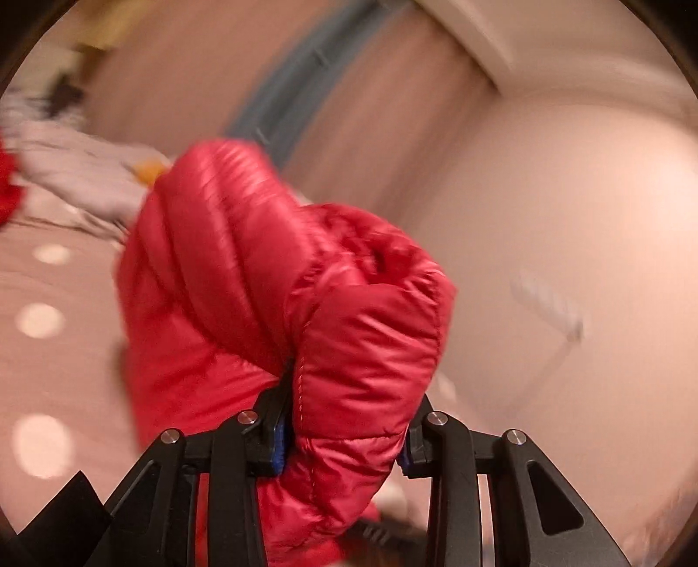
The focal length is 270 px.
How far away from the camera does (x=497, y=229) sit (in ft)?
3.840

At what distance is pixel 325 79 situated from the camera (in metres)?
1.038

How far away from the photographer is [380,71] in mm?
1104

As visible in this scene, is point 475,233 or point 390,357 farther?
point 475,233

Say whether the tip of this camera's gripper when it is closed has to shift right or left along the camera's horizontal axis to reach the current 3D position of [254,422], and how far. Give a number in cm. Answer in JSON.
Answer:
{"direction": "left", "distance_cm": 2.8}

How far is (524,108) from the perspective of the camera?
1113 millimetres

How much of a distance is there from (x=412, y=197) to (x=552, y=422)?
1444 millimetres

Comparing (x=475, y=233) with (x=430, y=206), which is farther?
(x=430, y=206)

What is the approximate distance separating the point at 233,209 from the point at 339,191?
1.399m

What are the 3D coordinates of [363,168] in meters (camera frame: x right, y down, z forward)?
(0.086, -0.734, 1.370)

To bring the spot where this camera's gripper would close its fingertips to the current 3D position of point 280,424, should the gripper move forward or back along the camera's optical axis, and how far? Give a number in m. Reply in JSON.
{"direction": "back", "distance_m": 0.056}

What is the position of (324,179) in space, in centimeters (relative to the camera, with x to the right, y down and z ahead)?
(-12.4, -64.2, 132.5)

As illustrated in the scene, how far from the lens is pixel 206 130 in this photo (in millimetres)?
998

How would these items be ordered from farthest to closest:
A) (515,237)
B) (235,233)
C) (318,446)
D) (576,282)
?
(515,237)
(576,282)
(235,233)
(318,446)

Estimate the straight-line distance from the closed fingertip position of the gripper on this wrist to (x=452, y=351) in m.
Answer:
1.199

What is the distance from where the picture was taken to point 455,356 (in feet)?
3.876

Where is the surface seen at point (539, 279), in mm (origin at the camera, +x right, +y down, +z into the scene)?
(810, -89, 930)

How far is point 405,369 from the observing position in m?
0.073

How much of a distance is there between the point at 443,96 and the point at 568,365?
1.666 meters

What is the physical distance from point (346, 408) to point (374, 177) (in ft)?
5.064

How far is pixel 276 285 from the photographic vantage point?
0.093 meters

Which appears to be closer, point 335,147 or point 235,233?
point 235,233

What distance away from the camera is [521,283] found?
99.8cm

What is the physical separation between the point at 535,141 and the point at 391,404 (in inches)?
65.96

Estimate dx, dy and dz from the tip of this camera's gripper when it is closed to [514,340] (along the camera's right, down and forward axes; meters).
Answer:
(0.698, 0.133, 0.835)

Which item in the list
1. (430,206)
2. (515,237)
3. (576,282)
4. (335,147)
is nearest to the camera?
(576,282)

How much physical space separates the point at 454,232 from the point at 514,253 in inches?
16.17
